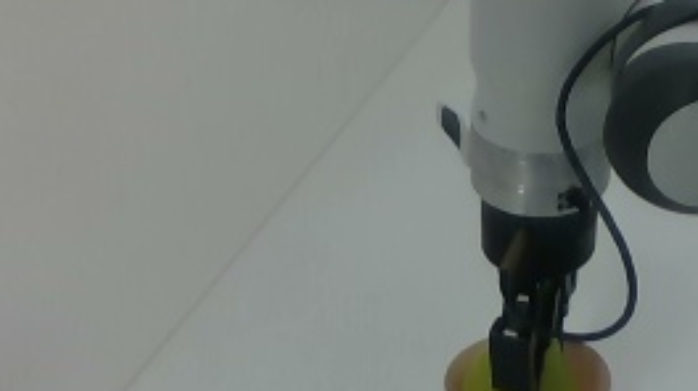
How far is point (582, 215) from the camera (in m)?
0.99
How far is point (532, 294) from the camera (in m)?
1.02
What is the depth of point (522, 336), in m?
1.01
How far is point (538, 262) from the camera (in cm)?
100.0
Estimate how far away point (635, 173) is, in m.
0.85
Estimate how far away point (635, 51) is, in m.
0.86
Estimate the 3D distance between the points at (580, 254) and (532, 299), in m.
0.04
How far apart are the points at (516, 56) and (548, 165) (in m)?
0.07
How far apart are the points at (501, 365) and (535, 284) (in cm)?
5.8
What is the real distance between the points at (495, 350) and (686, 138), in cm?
23.7
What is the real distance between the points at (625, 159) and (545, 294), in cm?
19.5
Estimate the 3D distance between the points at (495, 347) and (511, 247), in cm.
6.5
